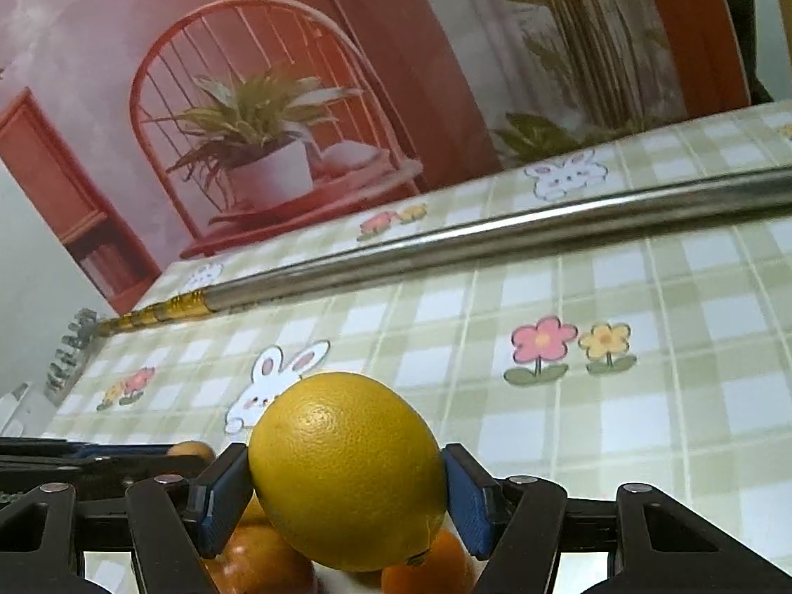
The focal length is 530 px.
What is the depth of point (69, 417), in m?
0.545
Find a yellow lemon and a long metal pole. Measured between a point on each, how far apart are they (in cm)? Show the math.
Yellow lemon: at (345, 463), depth ≈ 11.5 cm
Long metal pole: at (661, 201), depth ≈ 30.0 cm
Difference across the image ≈ 24.1 cm
Depth difference = 30.0 − 11.5 = 18.5 cm
Straight-line distance = √(difference across the image² + depth difference²) = √(24.1² + 18.5²) = 30.4 cm
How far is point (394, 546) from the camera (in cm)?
11.9
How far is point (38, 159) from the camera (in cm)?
83.5
